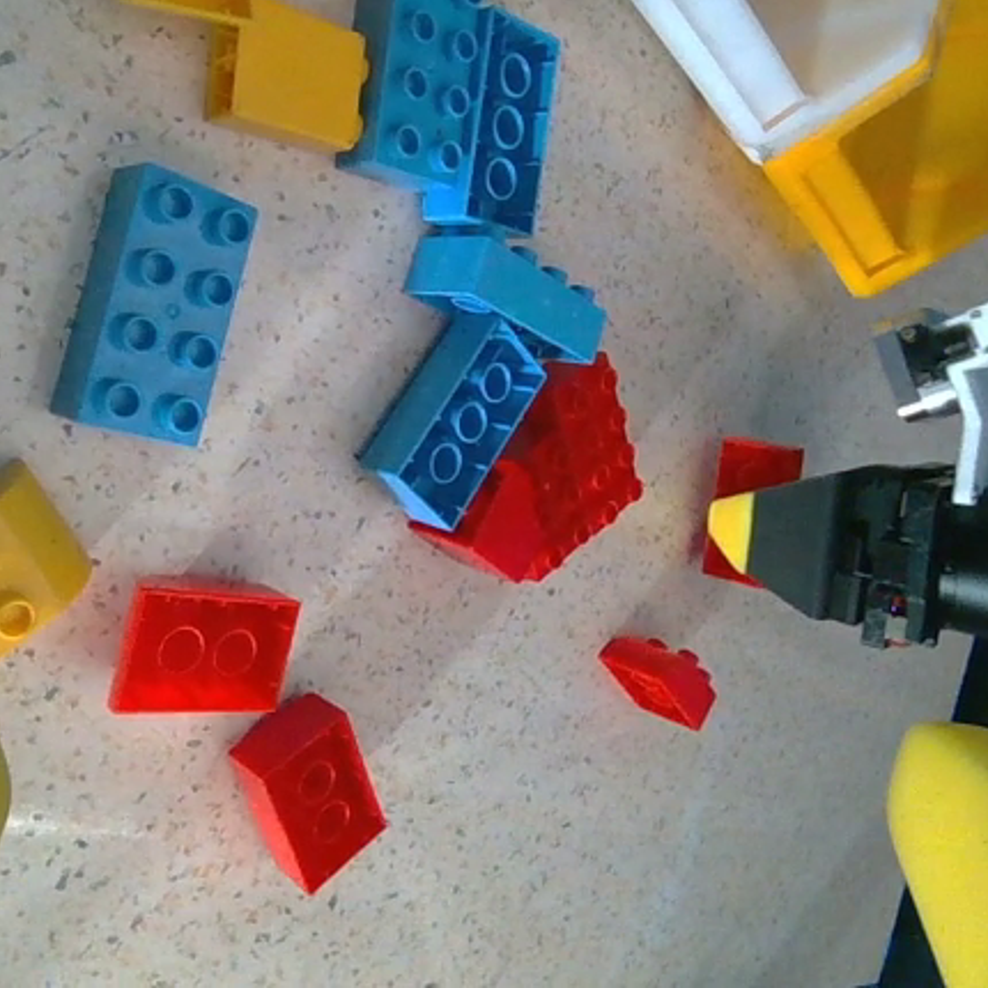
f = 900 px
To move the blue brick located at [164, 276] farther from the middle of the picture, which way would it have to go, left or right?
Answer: left
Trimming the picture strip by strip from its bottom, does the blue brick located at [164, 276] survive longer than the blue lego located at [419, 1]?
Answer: no
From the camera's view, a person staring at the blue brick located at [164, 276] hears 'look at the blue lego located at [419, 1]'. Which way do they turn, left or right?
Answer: right
